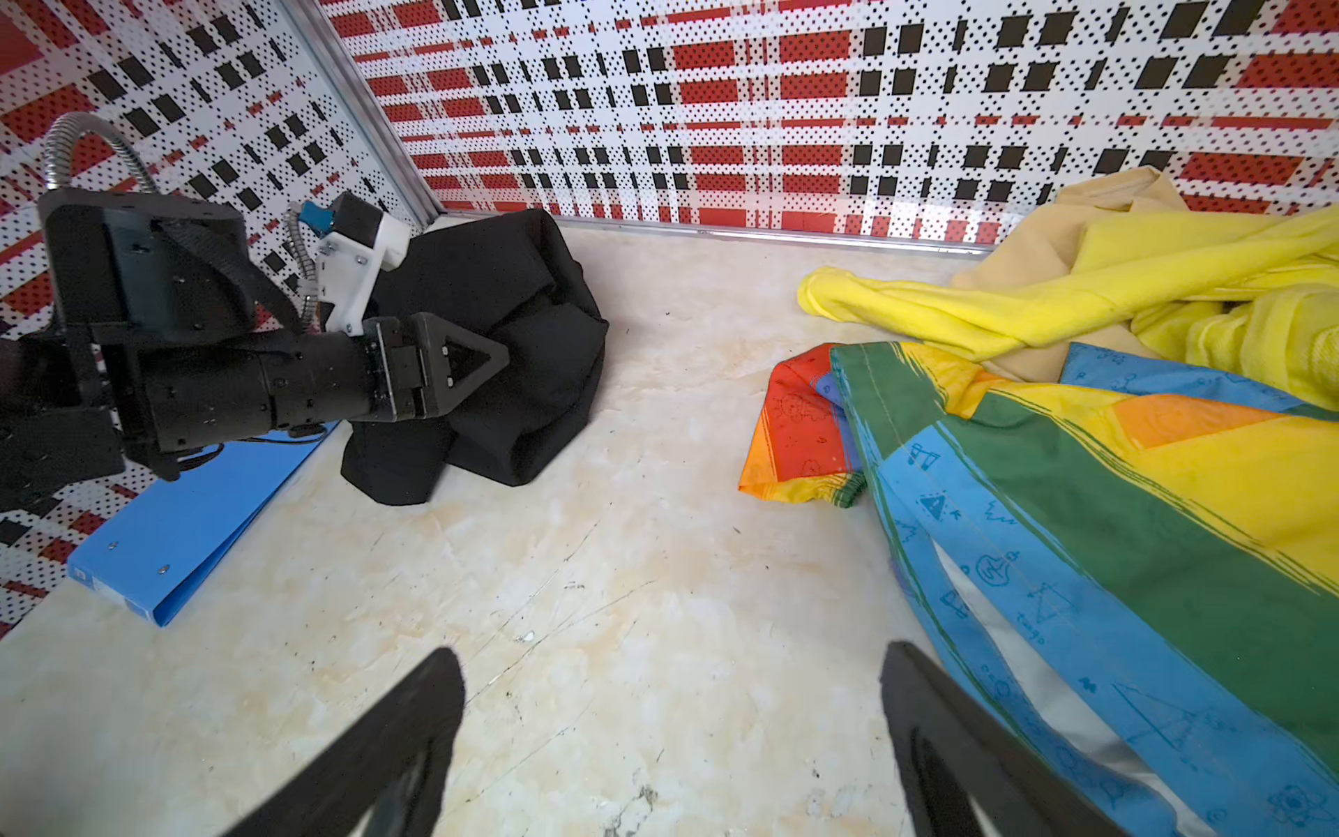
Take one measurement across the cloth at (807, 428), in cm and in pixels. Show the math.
True size ~ 12.9 cm
Edge pixels: (800, 501), (815, 347)
Apparent size = sqrt((815 - 800)**2 + (501 - 347)**2) = 155 px
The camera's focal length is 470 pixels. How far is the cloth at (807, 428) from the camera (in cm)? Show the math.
Depth = focal length * true size / apparent size = 470 * 12.9 / 155 = 39.1 cm
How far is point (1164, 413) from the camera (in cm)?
22.7
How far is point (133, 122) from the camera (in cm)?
50.2
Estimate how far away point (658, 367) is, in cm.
47.6
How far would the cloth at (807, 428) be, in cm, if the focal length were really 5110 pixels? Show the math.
Depth = focal length * true size / apparent size = 5110 * 12.9 / 155 = 425.3 cm
